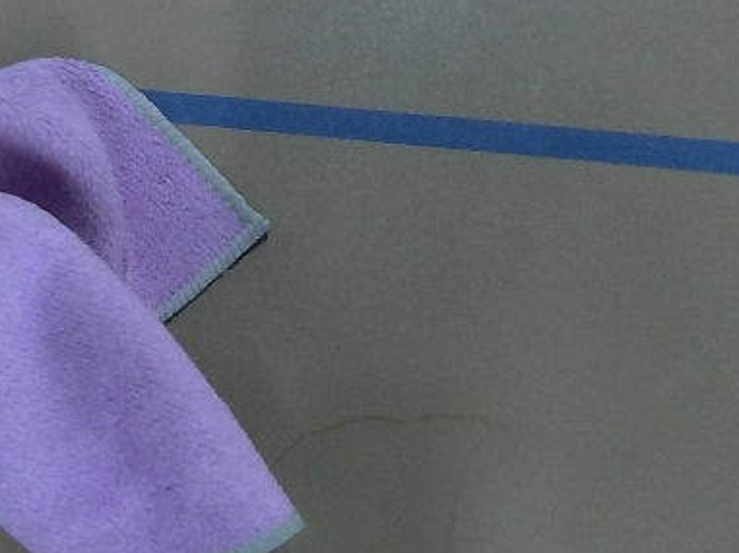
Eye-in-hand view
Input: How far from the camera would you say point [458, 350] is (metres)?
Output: Roughly 0.286 metres
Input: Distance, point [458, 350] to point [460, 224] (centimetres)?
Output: Roughly 4.0 centimetres
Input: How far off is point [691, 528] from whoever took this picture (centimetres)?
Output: Roughly 28.3 centimetres
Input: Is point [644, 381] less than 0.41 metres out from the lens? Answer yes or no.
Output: Yes
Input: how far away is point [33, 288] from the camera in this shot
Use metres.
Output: Roughly 0.215 metres
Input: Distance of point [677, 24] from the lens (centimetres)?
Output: Roughly 29.2 centimetres
